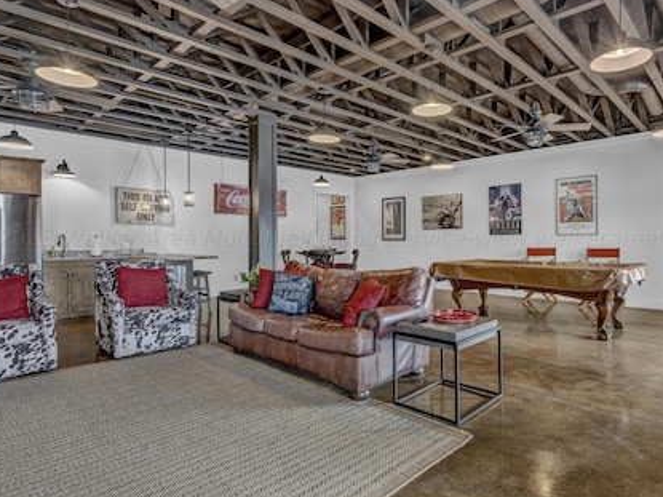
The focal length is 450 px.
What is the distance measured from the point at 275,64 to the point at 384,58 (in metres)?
1.20

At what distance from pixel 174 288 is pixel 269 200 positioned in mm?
1790

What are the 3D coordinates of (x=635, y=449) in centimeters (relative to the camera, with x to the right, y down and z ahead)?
(169, 112, 230)

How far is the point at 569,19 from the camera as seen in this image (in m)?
3.66

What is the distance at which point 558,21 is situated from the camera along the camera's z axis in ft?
10.8

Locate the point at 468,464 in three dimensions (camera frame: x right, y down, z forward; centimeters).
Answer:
(73, 112, 227)

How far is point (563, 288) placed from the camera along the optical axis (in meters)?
4.67

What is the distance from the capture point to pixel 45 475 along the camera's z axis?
2411mm

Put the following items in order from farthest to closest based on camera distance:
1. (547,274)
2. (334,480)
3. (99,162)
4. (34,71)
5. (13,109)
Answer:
(99,162) > (13,109) > (547,274) > (34,71) > (334,480)

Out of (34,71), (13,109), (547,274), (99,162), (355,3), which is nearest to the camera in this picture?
(355,3)

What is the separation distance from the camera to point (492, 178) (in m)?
8.77

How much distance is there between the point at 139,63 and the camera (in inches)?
184

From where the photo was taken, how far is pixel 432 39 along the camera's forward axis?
11.9 feet

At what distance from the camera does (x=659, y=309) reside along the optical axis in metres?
6.42

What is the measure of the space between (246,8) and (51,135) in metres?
5.29

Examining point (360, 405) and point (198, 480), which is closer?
point (198, 480)

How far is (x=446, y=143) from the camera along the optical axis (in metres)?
7.65

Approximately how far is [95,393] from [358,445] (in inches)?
84.7

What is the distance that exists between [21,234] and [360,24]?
18.5 feet

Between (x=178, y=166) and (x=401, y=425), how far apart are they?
7.41 meters

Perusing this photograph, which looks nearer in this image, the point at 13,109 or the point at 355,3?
the point at 355,3

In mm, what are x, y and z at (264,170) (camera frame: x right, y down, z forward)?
(-873, -1080, 6244)

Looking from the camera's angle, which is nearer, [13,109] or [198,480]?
[198,480]
